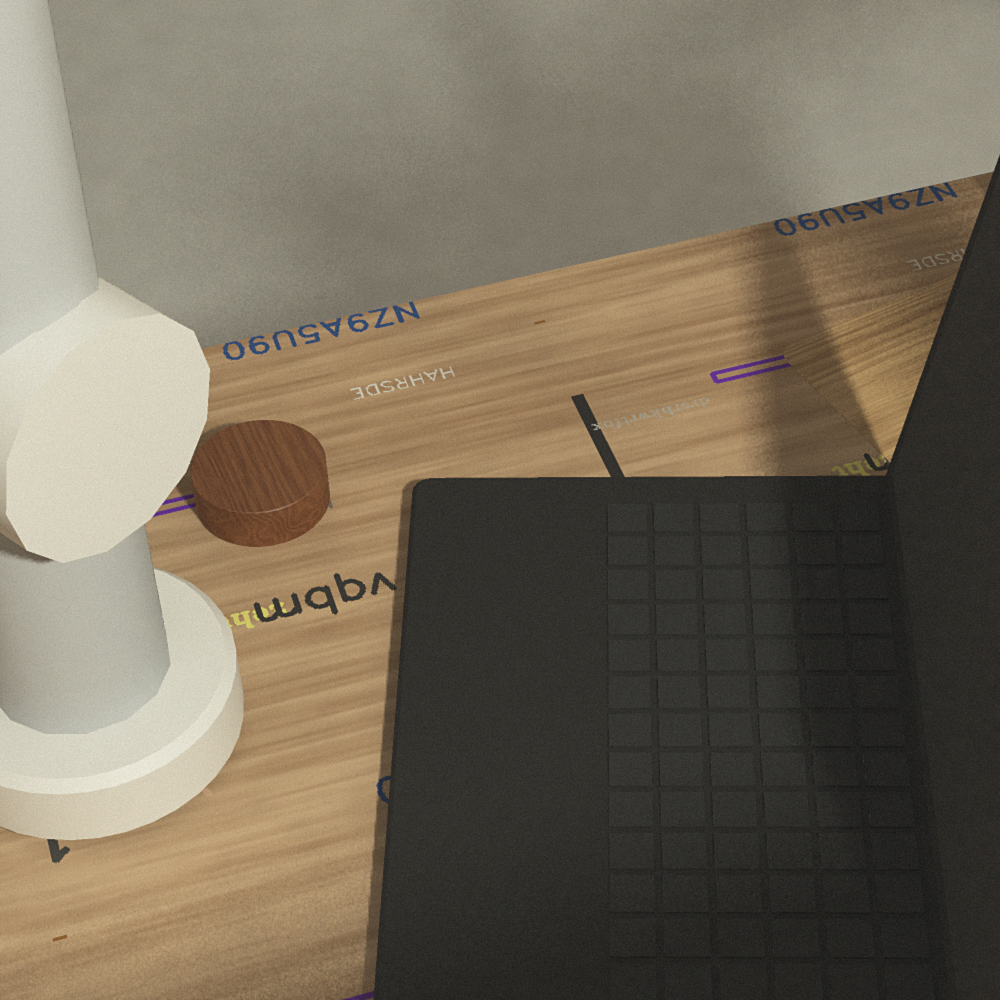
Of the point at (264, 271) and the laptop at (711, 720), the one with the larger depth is the point at (264, 271).
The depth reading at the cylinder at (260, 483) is 102.3 centimetres.
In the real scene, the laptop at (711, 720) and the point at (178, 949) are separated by 21.7 centimetres, point to point.
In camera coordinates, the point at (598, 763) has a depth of 92.0 centimetres.
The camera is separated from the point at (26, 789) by 89.6 centimetres.
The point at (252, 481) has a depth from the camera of 102.4 centimetres.
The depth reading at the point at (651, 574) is 98.9 centimetres.
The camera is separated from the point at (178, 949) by 88.1 centimetres.
